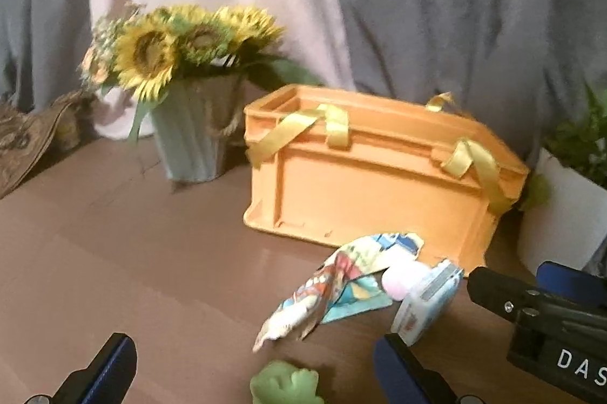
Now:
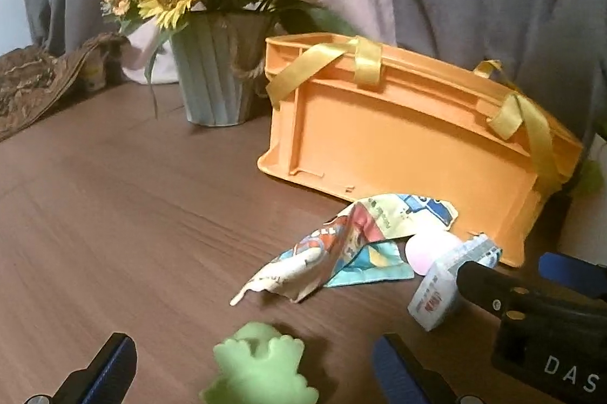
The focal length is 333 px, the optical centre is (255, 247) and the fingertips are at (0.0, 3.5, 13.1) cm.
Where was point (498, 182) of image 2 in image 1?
[455, 211]
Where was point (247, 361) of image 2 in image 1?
[278, 393]
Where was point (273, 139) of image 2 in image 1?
[255, 195]
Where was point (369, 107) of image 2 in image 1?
[339, 164]
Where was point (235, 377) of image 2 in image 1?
out of view
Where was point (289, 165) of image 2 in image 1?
[273, 218]
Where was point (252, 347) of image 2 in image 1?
[279, 382]
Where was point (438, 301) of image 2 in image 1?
[414, 321]
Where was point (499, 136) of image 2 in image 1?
[452, 175]
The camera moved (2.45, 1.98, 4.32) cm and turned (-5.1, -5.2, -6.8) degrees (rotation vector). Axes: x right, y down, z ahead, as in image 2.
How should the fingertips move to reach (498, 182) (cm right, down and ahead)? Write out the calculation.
Same point in image 1: (455, 211)
Lens distortion: too large to triangulate
Depth ≈ 21.7 cm
Right of the camera ≈ 20.1 cm
Down from the camera ≈ -5.4 cm
Offset = (right, down, depth) − fingertips = (20.1, -5.4, 21.7) − (0.0, 3.5, 13.1) = (20.1, -8.9, 8.6) cm
Would the fingertips close on that exact spot? no
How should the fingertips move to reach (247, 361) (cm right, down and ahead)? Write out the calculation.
Same point in image 1: (278, 393)
Lens distortion: small
Without the rotation = (278, 393) rotated by (5.1, 5.2, 6.8) degrees = (292, 363)
Parallax in x = 292 − 247 = 45 px
Pixels from centre = 292 − 255 = 37 px
Depth = (focal length × move right − pixels from centre × move ahead) / parallax = (333 × 2.45 − 37 × 4.32) / 45 = (815.85 − 159.84) / 45 = 656.01 / 45 = 14.6 cm
Right of the camera ≈ -0.3 cm
Down from the camera ≈ 5.2 cm
Offset = (right, down, depth) − fingertips = (-0.3, 5.2, 14.6) − (0.0, 3.5, 13.1) = (-0.3, 1.7, 1.5) cm
Would the fingertips close on that exact spot? no
